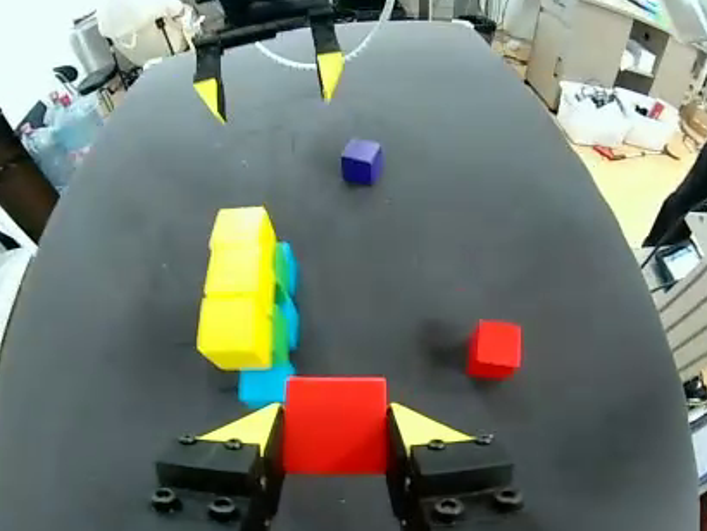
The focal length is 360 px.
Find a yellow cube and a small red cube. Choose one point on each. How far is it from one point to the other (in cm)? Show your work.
Yellow cube: pixel (245, 224), depth ~ 21.4 cm
Small red cube: pixel (495, 342), depth ~ 22.1 cm
Difference across the image ~ 17.7 cm
Depth difference = 22.1 - 21.4 = 0.7 cm
Distance = sqrt(difference across the image**2 + depth difference**2) = sqrt(17.7**2 + 0.7**2) = 17.7 cm
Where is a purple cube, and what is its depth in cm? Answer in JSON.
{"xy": [361, 159], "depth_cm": 32.4}
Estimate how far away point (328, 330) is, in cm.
27.0
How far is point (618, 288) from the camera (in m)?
0.26
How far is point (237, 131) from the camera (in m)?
0.42
